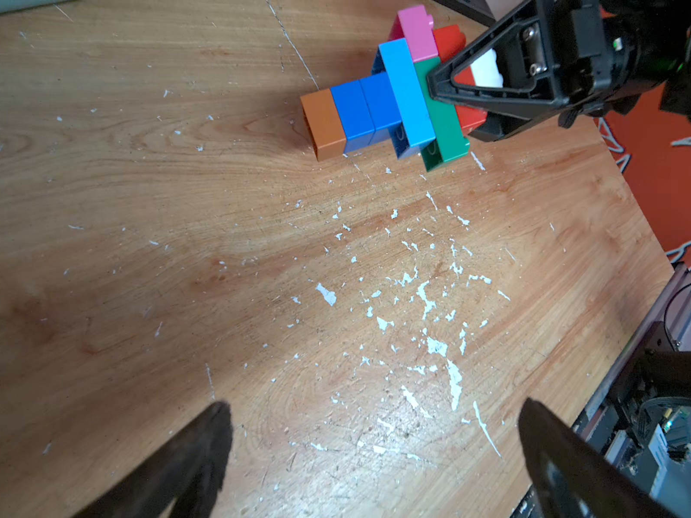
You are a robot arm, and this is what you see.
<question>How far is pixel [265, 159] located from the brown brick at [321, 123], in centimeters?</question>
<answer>It comes to 7.5 cm.</answer>
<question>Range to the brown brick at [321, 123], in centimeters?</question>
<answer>That's 19.3 cm.</answer>
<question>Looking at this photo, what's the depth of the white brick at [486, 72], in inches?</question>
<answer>The white brick at [486, 72] sits about 7.9 in away.</answer>
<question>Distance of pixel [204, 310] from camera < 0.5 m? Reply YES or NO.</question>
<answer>YES</answer>
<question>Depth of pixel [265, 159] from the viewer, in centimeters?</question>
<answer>It's 24.9 cm away.</answer>
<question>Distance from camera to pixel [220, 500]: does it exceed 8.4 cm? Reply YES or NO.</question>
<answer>YES</answer>
